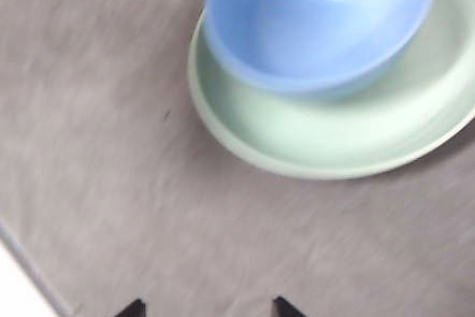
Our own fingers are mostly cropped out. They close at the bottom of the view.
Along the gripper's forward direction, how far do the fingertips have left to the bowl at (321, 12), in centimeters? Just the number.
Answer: 27.0
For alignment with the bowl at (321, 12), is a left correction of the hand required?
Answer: No
